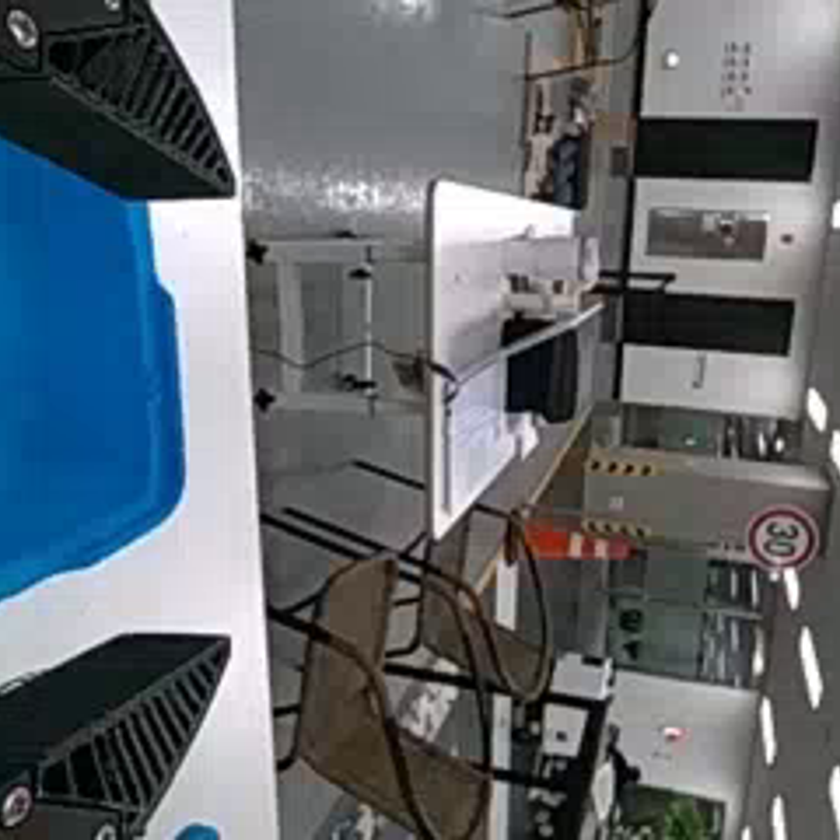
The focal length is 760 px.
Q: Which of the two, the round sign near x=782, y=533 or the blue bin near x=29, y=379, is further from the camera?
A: round sign
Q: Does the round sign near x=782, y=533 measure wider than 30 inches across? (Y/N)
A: N.
